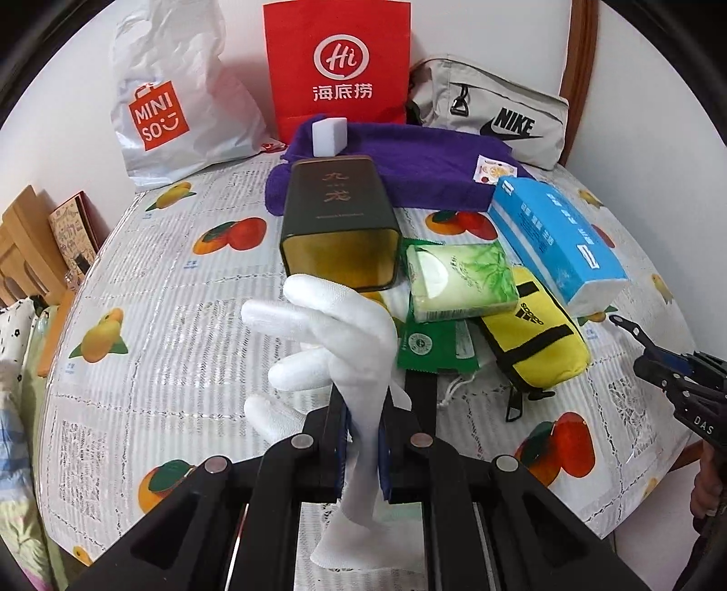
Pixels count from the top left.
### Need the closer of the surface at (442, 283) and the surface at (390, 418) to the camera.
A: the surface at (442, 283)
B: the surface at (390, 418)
B

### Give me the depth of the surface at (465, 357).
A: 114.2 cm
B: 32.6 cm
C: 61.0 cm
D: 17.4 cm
D

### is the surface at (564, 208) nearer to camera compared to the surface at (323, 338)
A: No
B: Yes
A

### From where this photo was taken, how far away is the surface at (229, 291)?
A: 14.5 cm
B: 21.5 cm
B

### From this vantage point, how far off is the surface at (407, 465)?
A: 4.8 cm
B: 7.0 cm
B

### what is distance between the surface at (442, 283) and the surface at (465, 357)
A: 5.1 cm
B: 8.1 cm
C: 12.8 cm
A

